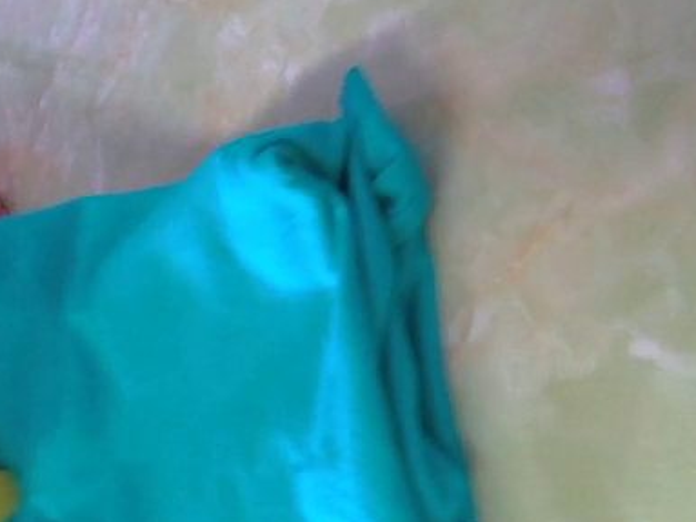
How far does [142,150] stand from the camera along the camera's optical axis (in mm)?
326

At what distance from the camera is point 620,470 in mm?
160

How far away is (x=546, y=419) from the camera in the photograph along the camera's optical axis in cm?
17.6

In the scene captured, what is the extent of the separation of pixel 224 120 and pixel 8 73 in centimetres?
22.4

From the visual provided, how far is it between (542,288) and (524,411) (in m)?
0.03

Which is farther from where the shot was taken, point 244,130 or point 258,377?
point 244,130

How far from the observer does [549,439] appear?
175 millimetres

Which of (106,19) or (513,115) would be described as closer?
(513,115)

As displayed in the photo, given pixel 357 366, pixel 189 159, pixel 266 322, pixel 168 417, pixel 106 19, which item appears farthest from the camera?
pixel 106 19

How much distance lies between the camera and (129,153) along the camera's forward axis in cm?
33.5

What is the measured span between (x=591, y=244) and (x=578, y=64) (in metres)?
0.04

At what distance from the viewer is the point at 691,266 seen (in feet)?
0.49

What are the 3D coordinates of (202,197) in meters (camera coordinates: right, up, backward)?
(-0.042, 0.018, -0.214)

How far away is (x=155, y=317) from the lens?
231mm

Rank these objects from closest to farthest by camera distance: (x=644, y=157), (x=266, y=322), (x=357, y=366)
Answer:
(x=644, y=157), (x=357, y=366), (x=266, y=322)

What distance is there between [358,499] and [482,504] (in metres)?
0.04

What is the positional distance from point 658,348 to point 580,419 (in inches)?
1.08

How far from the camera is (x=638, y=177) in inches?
6.25

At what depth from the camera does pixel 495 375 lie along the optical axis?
7.37 inches

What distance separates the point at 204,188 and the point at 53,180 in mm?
216

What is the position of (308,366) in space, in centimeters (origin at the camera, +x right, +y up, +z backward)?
(-1.1, -2.9, -19.7)

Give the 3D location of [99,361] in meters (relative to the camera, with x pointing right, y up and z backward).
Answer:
(-0.083, -0.034, -0.247)

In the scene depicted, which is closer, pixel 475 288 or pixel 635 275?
pixel 635 275
